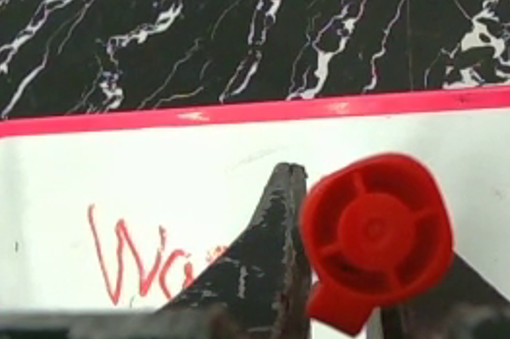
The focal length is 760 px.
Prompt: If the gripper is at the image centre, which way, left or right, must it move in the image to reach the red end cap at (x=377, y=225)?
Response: right

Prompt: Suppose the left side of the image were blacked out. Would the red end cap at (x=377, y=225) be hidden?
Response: no

